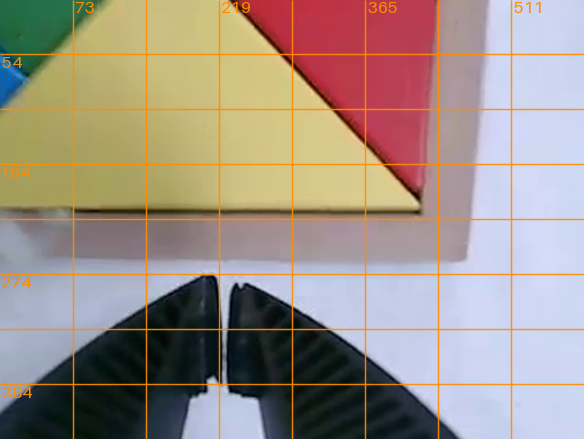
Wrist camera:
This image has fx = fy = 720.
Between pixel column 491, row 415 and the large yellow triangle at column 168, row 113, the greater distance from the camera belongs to pixel column 491, row 415.
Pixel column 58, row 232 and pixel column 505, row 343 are 0.103 m apart.
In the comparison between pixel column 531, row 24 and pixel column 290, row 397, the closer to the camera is pixel column 290, row 397.
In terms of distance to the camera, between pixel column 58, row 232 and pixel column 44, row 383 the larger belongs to pixel column 58, row 232.
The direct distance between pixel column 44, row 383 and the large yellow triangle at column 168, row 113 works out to 0.060 m.
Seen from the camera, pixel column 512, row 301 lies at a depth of 0.166 m.
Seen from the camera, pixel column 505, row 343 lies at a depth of 0.170 m.
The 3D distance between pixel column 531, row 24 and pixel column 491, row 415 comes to 0.091 m.
